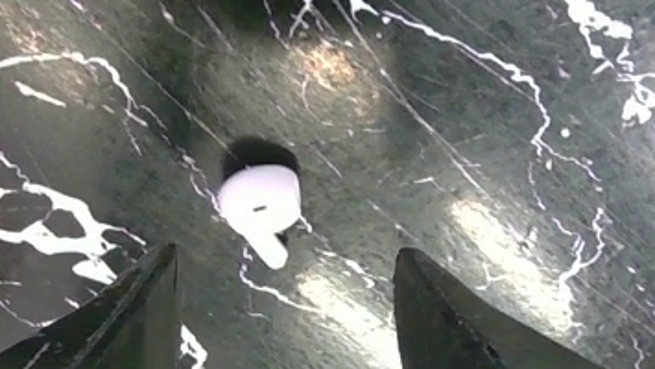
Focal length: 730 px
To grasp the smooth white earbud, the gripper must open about 17 mm.
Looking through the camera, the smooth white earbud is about 155 mm away.
